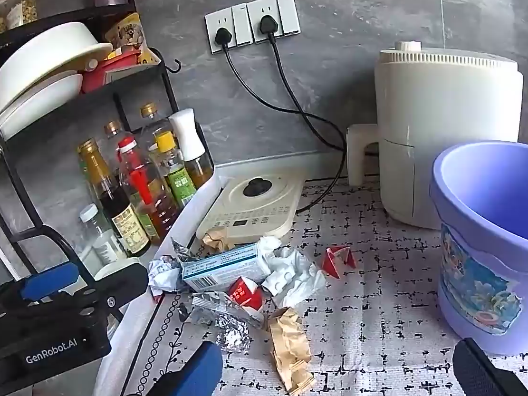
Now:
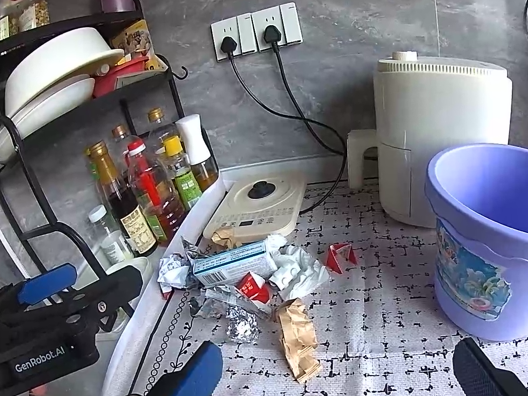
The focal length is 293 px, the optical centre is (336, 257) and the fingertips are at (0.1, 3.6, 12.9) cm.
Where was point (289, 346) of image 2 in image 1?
[281, 358]
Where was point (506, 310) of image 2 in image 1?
[515, 325]
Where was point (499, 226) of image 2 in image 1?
[511, 236]
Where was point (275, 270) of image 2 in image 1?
[268, 274]
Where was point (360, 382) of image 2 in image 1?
out of view
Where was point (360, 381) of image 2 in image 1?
out of view
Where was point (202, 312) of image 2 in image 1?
[191, 319]
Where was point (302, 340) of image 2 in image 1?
[294, 353]
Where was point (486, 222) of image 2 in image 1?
[497, 231]
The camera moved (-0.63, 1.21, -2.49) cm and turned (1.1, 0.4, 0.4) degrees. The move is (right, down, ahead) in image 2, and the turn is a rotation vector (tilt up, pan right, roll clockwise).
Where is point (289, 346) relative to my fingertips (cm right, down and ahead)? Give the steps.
Match in image 1: (281, 358)
Lens distortion: too large to triangulate
Estimated depth ≈ 29.5 cm
Right of the camera ≈ -4.9 cm
Down from the camera ≈ 9.3 cm
Offset = (right, down, depth) - fingertips = (-4.9, 9.3, 29.5) - (0.1, 3.6, 12.9) = (-5.0, 5.7, 16.6) cm
Between the fingers? no
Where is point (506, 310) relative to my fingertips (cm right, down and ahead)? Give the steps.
Match in image 1: (515, 325)
Lens distortion: too large to triangulate
Estimated depth ≈ 23.9 cm
Right of the camera ≈ 16.0 cm
Down from the camera ≈ 5.0 cm
Offset = (right, down, depth) - fingertips = (16.0, 5.0, 23.9) - (0.1, 3.6, 12.9) = (15.9, 1.4, 11.0) cm
Between the fingers? no
